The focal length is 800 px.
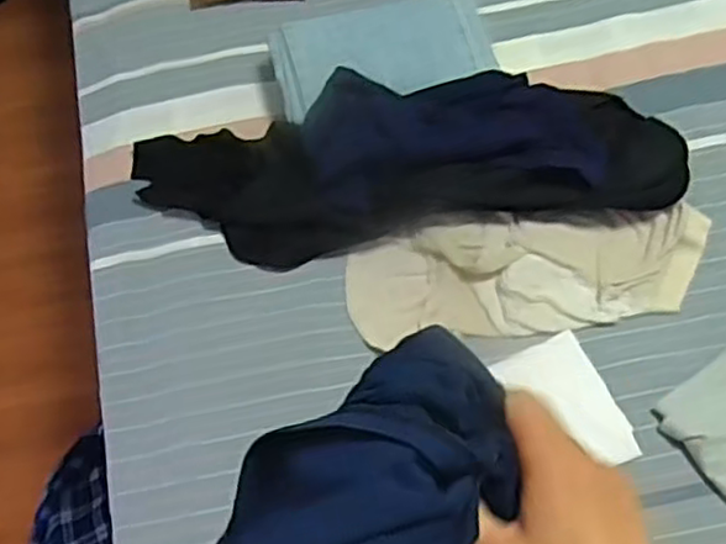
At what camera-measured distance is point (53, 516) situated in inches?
46.53

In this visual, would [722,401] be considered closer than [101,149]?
Yes

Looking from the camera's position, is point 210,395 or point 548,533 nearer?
point 548,533

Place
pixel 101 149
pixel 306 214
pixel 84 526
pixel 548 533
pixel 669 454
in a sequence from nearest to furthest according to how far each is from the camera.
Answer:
pixel 548 533
pixel 669 454
pixel 306 214
pixel 101 149
pixel 84 526

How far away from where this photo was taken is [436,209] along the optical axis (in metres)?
0.916

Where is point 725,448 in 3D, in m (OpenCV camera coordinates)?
(0.347, 0.169, 0.808)

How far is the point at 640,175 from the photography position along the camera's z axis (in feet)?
3.065

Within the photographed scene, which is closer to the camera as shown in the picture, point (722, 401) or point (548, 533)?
point (548, 533)

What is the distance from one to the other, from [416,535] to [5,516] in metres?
1.210

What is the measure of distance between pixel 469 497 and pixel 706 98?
826mm

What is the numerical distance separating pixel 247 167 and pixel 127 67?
0.292m

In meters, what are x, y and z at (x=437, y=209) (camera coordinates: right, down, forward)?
(0.084, -0.072, 0.916)

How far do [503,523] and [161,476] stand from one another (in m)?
0.545

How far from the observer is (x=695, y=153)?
99.4 centimetres

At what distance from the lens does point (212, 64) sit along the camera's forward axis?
104.8cm

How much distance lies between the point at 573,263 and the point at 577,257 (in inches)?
0.40

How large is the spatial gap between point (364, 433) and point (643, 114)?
0.775m

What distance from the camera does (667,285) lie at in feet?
2.965

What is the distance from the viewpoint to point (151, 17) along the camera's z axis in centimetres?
114.1

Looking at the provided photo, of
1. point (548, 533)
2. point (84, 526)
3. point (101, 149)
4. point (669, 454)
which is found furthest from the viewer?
point (84, 526)

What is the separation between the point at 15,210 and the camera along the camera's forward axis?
5.634 feet

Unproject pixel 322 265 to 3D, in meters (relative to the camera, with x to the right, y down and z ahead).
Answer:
(-0.047, -0.007, 0.922)

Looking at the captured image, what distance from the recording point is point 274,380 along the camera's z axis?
2.868 ft
